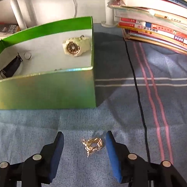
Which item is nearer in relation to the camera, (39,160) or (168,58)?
(39,160)

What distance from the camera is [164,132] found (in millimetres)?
136

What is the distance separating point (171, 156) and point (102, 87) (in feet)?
0.486

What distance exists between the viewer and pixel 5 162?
0.183 ft

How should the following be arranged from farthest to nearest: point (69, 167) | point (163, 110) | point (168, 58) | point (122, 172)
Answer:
point (168, 58)
point (163, 110)
point (69, 167)
point (122, 172)

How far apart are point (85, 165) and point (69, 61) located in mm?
197

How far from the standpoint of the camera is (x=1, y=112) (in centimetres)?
17.5

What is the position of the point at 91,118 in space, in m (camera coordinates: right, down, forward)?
(-0.003, 0.034, 0.159)

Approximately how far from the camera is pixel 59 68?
22.9cm

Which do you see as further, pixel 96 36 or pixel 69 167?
pixel 96 36

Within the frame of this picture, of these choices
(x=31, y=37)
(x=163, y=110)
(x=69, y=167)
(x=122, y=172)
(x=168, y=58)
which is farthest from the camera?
(x=31, y=37)

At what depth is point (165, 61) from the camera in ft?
0.683

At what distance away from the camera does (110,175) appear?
0.360 feet

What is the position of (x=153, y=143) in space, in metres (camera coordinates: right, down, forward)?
(0.079, 0.062, 0.129)

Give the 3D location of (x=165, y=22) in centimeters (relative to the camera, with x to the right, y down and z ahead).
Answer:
(15.8, -15.8, 18.9)

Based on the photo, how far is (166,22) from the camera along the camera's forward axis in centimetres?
18.9

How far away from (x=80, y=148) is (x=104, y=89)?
0.320ft

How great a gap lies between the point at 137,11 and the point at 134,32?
6.3 cm

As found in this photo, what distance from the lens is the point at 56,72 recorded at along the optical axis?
11.3cm

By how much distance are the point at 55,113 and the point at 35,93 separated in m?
0.044

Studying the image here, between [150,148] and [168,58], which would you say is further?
[168,58]

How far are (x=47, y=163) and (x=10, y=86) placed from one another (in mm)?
111

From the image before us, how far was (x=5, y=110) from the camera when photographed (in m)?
0.177
